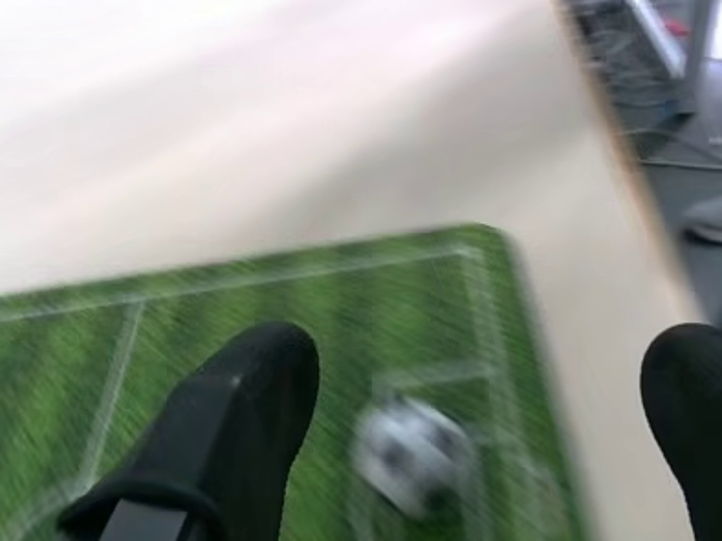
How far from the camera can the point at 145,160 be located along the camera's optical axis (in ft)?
1.064

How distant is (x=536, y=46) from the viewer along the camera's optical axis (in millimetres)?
324

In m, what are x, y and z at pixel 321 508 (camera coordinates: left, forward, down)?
(0.009, 0.169, 0.056)

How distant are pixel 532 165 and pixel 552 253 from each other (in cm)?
5.0

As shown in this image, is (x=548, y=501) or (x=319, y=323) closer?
(x=548, y=501)

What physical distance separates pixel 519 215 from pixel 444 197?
0.030 meters

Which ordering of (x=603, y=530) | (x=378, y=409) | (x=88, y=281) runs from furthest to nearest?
(x=88, y=281) → (x=378, y=409) → (x=603, y=530)

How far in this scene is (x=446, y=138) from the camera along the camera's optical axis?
0.284 meters

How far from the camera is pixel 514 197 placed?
0.246m

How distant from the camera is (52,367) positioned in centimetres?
23.5

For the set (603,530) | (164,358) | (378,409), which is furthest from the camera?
(164,358)

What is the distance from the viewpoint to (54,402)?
222 millimetres

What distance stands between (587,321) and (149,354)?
0.132 meters

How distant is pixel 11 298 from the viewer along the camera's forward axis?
27.0 centimetres

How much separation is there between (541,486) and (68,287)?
0.185 metres

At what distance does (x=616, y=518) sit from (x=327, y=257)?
0.129m

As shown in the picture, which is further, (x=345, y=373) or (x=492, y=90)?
(x=492, y=90)

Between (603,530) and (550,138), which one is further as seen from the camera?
(550,138)

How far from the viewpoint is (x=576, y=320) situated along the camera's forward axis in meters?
0.197

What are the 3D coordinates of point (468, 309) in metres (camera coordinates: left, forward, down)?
(-0.031, 0.209, 0.011)

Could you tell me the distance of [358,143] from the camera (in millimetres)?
294

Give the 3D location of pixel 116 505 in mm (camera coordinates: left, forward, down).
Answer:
(23, 68, 22)

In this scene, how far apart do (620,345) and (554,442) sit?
0.037 meters
